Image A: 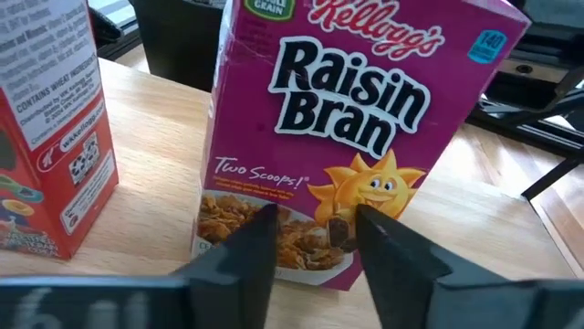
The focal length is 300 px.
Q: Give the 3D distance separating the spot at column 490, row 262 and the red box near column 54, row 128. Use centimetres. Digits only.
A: 23.5
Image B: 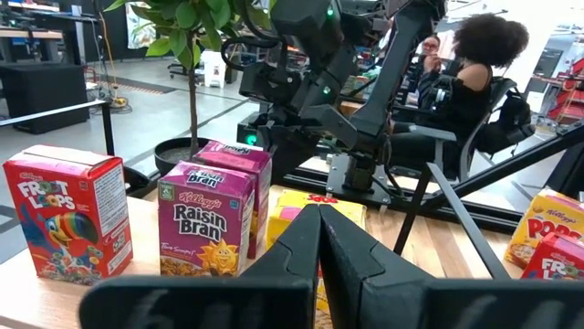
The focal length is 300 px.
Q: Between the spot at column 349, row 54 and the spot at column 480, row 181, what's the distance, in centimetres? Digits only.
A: 35.7
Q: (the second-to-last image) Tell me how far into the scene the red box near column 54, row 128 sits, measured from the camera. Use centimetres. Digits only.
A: 8.9
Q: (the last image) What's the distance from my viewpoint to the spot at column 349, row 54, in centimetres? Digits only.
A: 37.0
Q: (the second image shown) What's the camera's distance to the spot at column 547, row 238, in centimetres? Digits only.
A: 32.6
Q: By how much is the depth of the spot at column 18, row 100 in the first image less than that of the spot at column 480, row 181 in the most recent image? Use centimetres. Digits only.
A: 46.1
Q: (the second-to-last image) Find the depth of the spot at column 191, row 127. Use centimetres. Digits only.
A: 19.9
